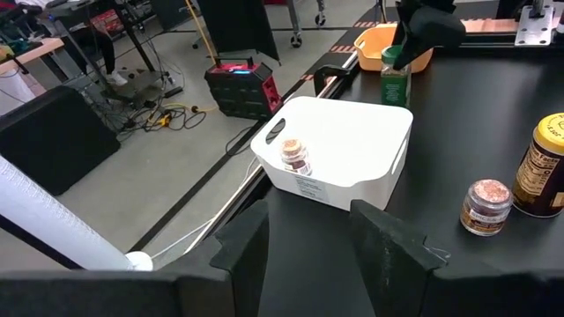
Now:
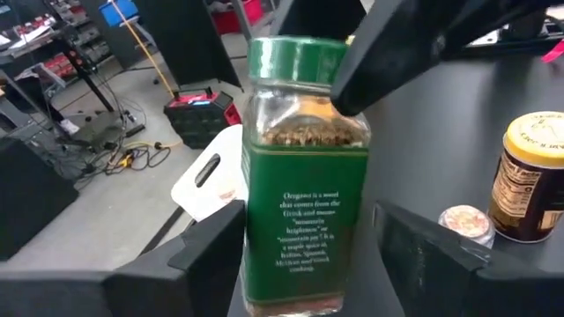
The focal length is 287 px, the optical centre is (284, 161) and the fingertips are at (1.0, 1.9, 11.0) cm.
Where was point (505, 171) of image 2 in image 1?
[530, 156]
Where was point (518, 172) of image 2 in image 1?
[541, 157]
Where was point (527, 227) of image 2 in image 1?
[540, 204]
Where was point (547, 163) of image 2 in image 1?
out of view
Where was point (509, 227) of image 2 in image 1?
[525, 203]
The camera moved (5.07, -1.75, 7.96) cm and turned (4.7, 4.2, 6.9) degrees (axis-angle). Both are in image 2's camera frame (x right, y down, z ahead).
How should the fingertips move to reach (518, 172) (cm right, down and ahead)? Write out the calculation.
Same point in image 1: (541, 157)
Lens distortion: small
Corrected for the turn = (541, 157) rotated by (-4.7, -4.2, -6.9) degrees = (504, 152)
Disparity in y = 152 - 172 = -20 px
Pixels from centre = 152 - 161 = -9 px
Depth = (focal length · move down - pixels from centre · move ahead) / disparity = (287 · (-1.75) - (-9) · 7.96) / (-20) = (-502.25 - (-71.64)) / (-20) = -430.61 / (-20) = 21.5 cm
Right of the camera ≈ 17.8 cm
Down from the camera ≈ 0.8 cm
From the fingertips = (right, down, depth) - fingertips = (17.8, 0.8, 21.5) - (1.0, 1.9, 11.0) = (16.8, -1.1, 10.5) cm
Between the fingers? no
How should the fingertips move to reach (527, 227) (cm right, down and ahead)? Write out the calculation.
Same point in image 1: (540, 204)
Lens distortion: small
Corrected for the turn = (540, 204) rotated by (-4.7, -4.2, -6.9) degrees = (511, 196)
Disparity in y = 196 - 227 = -31 px
Pixels from centre = 196 - 161 = 35 px
Depth = (focal length · move down - pixels from centre · move ahead) / disparity = (287 · (-1.75) - 35 · 7.96) / (-31) = (-502.25 - 278.6) / (-31) = -780.85 / (-31) = 25.2 cm
Right of the camera ≈ 21.7 cm
Down from the camera ≈ 5.9 cm
From the fingertips = (right, down, depth) - fingertips = (21.7, 5.9, 25.2) - (1.0, 1.9, 11.0) = (20.7, 4.0, 14.2) cm
Between the fingers? no
